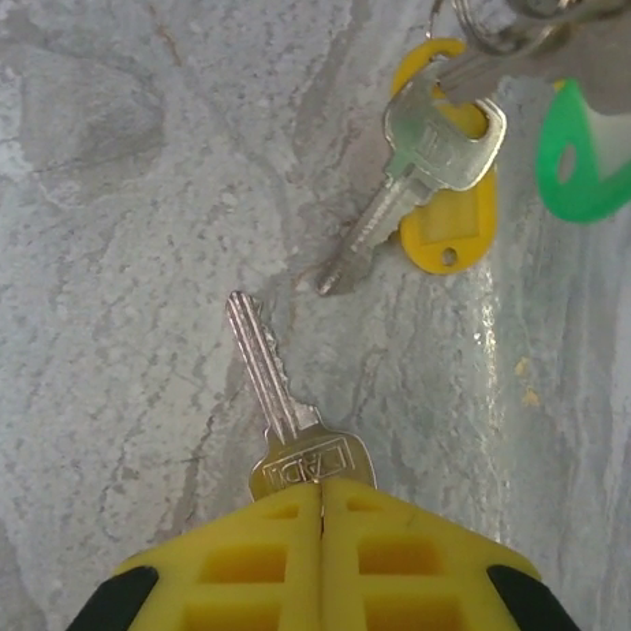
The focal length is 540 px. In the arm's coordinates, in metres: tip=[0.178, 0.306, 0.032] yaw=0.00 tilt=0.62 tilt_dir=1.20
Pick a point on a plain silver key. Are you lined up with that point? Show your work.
Plain silver key: at (282, 403)
Spot straight below the gripper: (301, 490)
Gap right in the image: about -0.004 m
Gap up in the image: about 0.018 m
Image right, in the arm's axes = (cos(yaw), sin(yaw)) = (cos(0.00), sin(0.00)) = (1.000, 0.000)
Image up, in the arm's axes = (-sin(yaw), cos(yaw)) = (0.000, 1.000)
Move = gap right * image right + gap up * image up = -0.004 * (1.000, 0.000) + 0.018 * (0.000, 1.000) = (-0.004, 0.018) m
New position = tip + move = (0.178, 0.306) + (-0.004, 0.018) = (0.174, 0.324) m
Length of the move = sqrt((-0.004)^2 + 0.018^2) = 0.018 m
Lined up (within 0.02 m)? 0.018 < 0.02, so yes
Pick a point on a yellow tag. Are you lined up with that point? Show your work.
Yellow tag: at (451, 230)
Spot straight below the gripper: (301, 490)
Gap right in the image: about 0.033 m
Gap up in the image: about 0.055 m
Image right, in the arm's axes = (cos(yaw), sin(yaw)) = (cos(0.00), sin(0.00)) = (1.000, 0.000)
Image up, in the arm's axes = (-sin(yaw), cos(yaw)) = (0.000, 1.000)
Move = gap right * image right + gap up * image up = 0.033 * (1.000, 0.000) + 0.055 * (0.000, 1.000) = (0.033, 0.055) m
New position = tip + move = (0.178, 0.306) + (0.033, 0.055) = (0.211, 0.361) m
Length of the move = sqrt(0.033^2 + 0.055^2) = 0.064 m
Lined up (within 0.02 m)? 0.064 >= 0.02, so no
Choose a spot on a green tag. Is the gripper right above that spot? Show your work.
Green tag: at (622, 149)
Spot straight below the gripper: (301, 490)
Gap right in the image: about 0.024 m
Gap up in the image: about 0.048 m
Image right, in the arm's axes = (cos(yaw), sin(yaw)) = (cos(0.00), sin(0.00)) = (1.000, 0.000)
Image up, in the arm's axes = (-sin(yaw), cos(yaw)) = (0.000, 1.000)
Move = gap right * image right + gap up * image up = 0.024 * (1.000, 0.000) + 0.048 * (0.000, 1.000) = (0.024, 0.048) m
New position = tip + move = (0.178, 0.306) + (0.024, 0.048) = (0.202, 0.354) m
Length of the move = sqrt(0.024^2 + 0.048^2) = 0.054 m
Lined up (within 0.02 m)? 0.054 >= 0.02, so no
